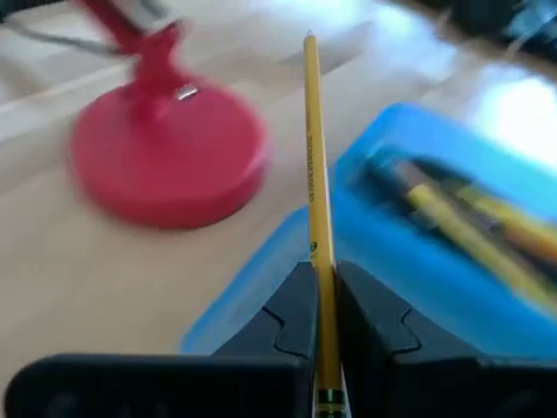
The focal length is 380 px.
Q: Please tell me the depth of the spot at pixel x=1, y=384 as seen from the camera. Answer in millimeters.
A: 184 mm.
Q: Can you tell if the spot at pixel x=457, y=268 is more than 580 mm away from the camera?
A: No.
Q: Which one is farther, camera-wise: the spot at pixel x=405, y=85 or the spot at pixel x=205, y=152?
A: The spot at pixel x=405, y=85.
